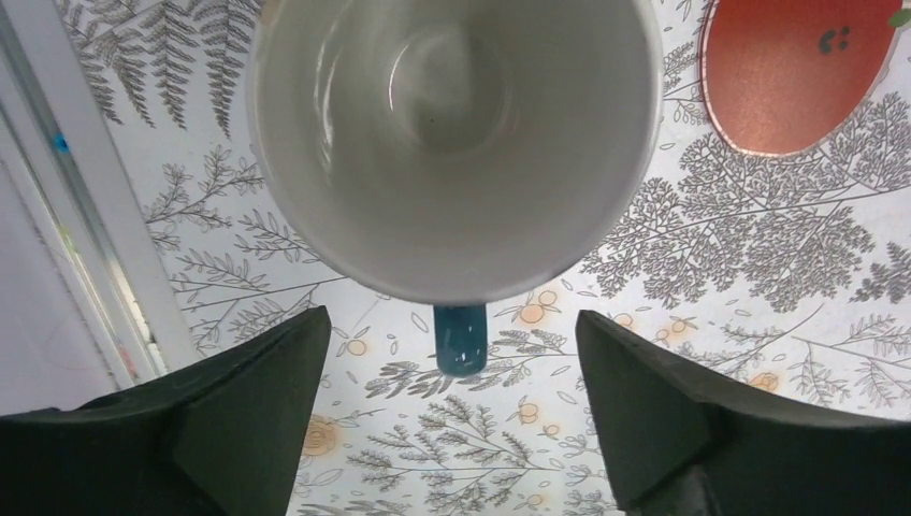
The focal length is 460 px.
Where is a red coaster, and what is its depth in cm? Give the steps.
Location: (795, 53)
Opposite edges: (703, 77), (876, 77)
Size in pixels = 876 − 703 = 173 px
Real size ≈ 7.4 cm
Distance from the camera = focal length × real size / size in pixels = 460 × 7.4 / 173 = 19.7 cm
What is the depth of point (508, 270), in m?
0.106
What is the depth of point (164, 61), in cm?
18.0
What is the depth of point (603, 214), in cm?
10.0
